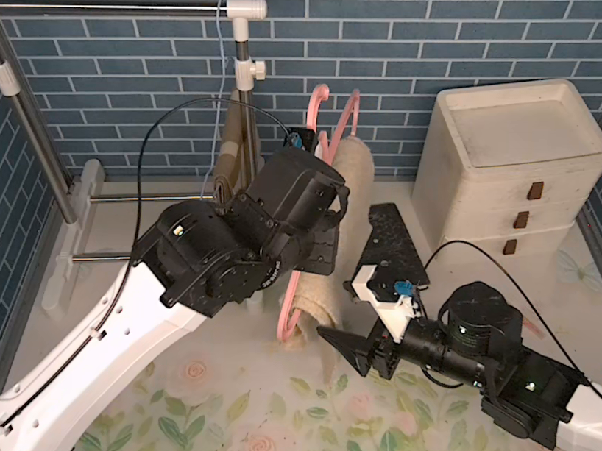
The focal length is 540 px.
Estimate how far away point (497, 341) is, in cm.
53.2
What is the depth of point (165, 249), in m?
0.41
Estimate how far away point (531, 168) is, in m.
0.92
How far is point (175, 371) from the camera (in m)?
0.94
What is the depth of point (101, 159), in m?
1.22
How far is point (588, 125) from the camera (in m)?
0.98
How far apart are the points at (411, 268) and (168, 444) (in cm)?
53.8
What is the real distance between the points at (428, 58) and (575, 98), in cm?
27.9
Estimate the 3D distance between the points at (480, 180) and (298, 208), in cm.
55.8
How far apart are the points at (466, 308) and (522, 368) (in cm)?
9.9
